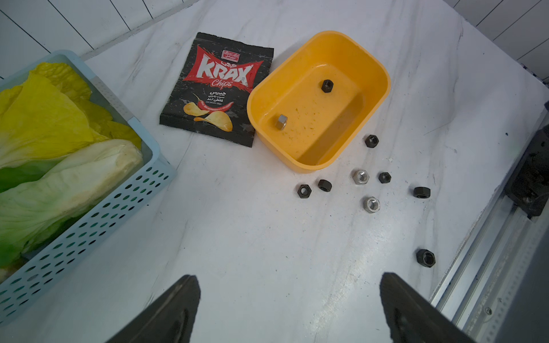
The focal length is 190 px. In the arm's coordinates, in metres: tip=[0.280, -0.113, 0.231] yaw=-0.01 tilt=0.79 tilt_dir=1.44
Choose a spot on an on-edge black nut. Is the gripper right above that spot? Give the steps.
On-edge black nut: pixel (324, 185)
Going straight down, the gripper lands at: (265, 251)
Error right in the image ≈ 0.096 m
Error up in the image ≈ 0.096 m
Image right, in the arm's axes = (cos(yaw), sin(yaw)) = (cos(-0.01), sin(-0.01)) = (1.000, -0.010)
Image up, in the arm's axes = (-sin(yaw), cos(yaw)) = (0.010, 1.000)
Move = error right × image right + error up × image up = 0.096 × (1.000, -0.010) + 0.096 × (0.010, 1.000) = (0.097, 0.095) m
Goal = tip + move = (0.280, -0.113) + (0.097, 0.095) = (0.377, -0.018) m
Length of the move = √(0.097² + 0.095²) = 0.136 m
Lined up (within 0.02 m)? 0.136 ≥ 0.02, so no
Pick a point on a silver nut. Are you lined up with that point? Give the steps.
Silver nut: pixel (361, 176)
Going straight down, the gripper lands at: (265, 251)
Error right in the image ≈ 0.171 m
Error up in the image ≈ 0.116 m
Image right, in the arm's axes = (cos(yaw), sin(yaw)) = (cos(-0.01), sin(-0.01)) = (1.000, -0.010)
Image up, in the arm's axes = (-sin(yaw), cos(yaw)) = (0.010, 1.000)
Move = error right × image right + error up × image up = 0.171 × (1.000, -0.010) + 0.116 × (0.010, 1.000) = (0.172, 0.114) m
Goal = tip + move = (0.280, -0.113) + (0.172, 0.114) = (0.452, 0.001) m
Length of the move = √(0.172² + 0.114²) = 0.206 m
Lined up (within 0.02 m)? 0.206 ≥ 0.02, so no
